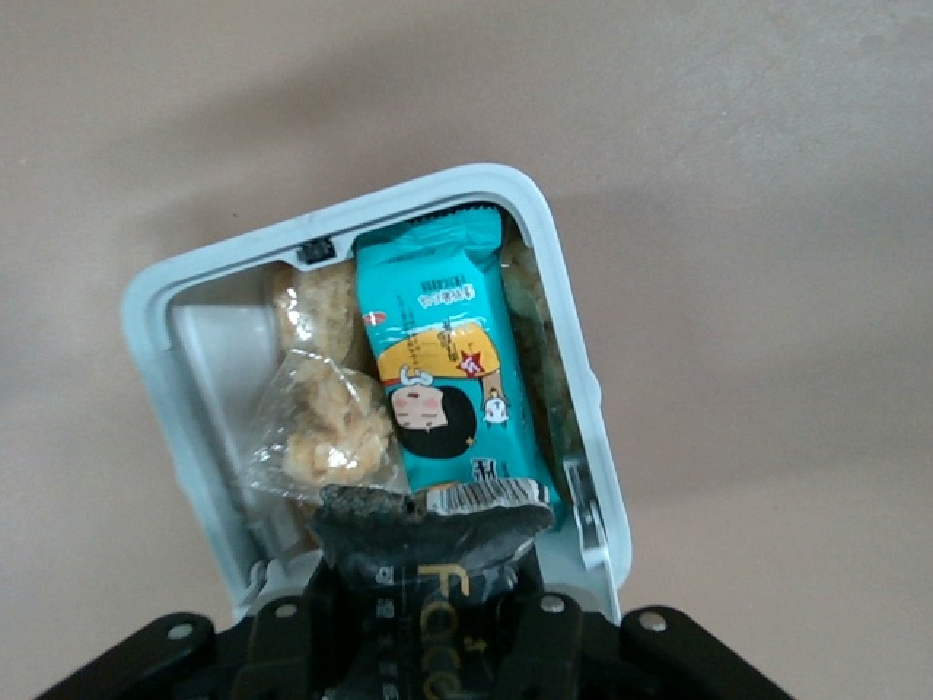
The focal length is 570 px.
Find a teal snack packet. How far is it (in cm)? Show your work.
Pixel: (429, 277)
Opposite edges: (382, 382), (516, 354)
Size in the image = sqrt((516 - 382)**2 + (382 - 354)**2) = 137 px
True size ~ 4.8 cm
Distance from the camera = focal length * true size / size in the image = 570 * 4.8 / 137 = 20.0 cm
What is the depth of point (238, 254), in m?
0.177
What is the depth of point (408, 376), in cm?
19.5
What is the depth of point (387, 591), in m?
0.118
